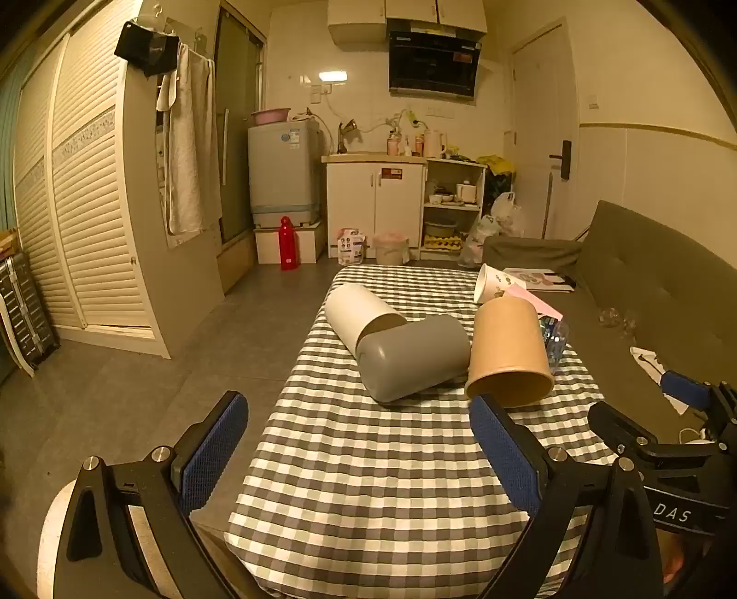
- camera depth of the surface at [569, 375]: 0.29 m.
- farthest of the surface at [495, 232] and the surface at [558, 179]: The surface at [495, 232].
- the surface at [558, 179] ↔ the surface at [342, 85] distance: 1.84 m.
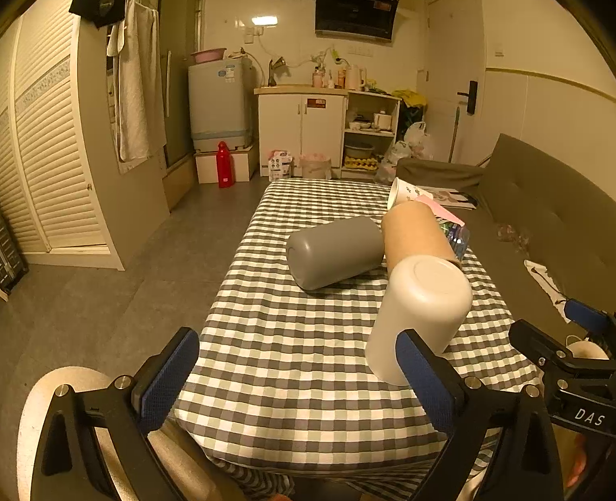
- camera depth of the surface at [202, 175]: 1.96 m.
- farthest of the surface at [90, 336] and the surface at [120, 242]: The surface at [120, 242].
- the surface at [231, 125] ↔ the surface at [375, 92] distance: 1.26 m.
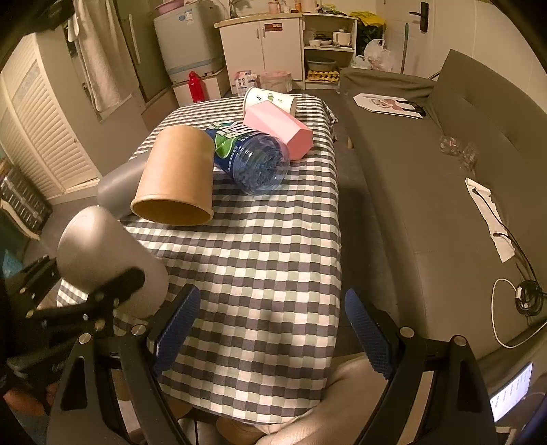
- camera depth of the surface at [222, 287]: 0.19 m.
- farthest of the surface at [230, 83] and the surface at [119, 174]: The surface at [230, 83].
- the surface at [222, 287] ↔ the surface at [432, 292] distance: 0.44 m.
